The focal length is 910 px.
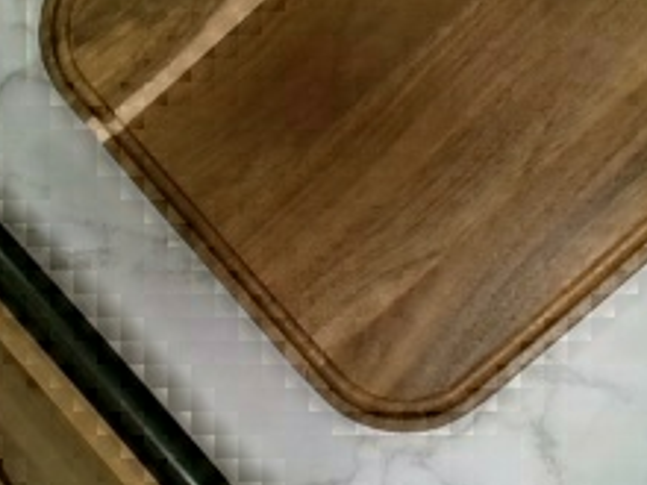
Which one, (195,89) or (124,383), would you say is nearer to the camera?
(124,383)

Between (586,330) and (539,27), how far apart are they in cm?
14.9

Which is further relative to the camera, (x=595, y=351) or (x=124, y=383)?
(x=595, y=351)

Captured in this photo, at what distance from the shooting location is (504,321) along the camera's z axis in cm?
43.0

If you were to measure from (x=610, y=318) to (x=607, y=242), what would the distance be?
40 mm

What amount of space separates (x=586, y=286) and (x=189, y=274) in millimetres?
197

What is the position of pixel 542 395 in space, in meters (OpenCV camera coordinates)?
(0.107, 0.074, 0.443)

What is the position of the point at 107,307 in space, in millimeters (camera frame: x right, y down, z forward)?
(-111, 33, 475)

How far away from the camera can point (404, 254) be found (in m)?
0.439

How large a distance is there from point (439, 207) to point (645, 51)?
123 millimetres

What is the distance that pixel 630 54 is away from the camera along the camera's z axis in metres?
0.425

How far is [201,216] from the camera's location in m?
0.457

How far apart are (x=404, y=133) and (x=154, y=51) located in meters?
0.136

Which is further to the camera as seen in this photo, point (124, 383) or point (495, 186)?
point (495, 186)

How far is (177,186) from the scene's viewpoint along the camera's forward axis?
0.459 m

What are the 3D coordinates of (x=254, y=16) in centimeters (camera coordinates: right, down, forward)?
(-3.5, -11.4, 45.4)

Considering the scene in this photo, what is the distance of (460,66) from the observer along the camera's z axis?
0.436 metres

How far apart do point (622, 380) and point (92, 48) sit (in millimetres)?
315

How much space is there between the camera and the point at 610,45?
1.398 ft

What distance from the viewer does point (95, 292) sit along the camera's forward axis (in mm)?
476

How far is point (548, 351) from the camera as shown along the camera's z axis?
44.3 centimetres
